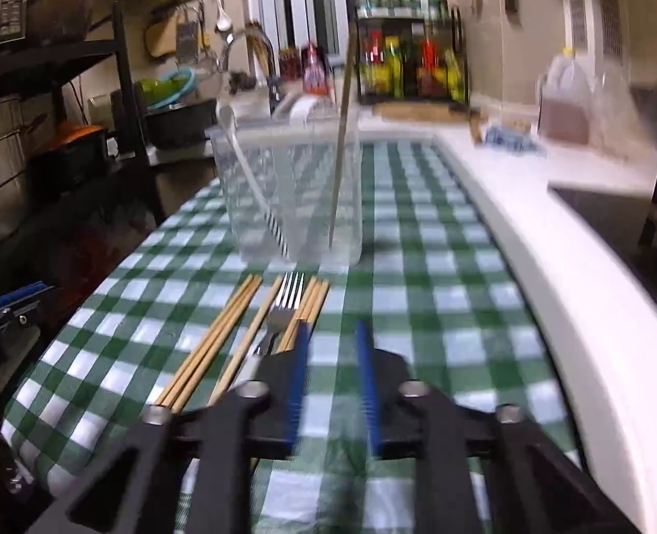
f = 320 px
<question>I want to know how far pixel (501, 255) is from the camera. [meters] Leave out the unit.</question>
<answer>0.318</answer>
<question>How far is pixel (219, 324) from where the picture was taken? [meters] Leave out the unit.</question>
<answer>0.268</answer>
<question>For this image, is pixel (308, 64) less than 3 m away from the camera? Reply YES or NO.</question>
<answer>YES</answer>
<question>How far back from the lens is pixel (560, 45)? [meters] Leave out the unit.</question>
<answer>0.532</answer>
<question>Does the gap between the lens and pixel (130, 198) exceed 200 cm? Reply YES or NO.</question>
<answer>NO</answer>
